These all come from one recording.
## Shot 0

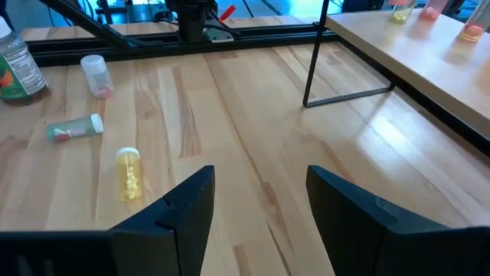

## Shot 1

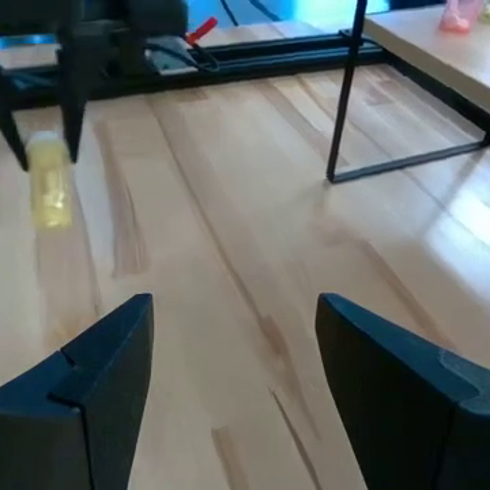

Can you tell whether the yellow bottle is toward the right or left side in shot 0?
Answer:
left
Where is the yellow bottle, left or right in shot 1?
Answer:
left
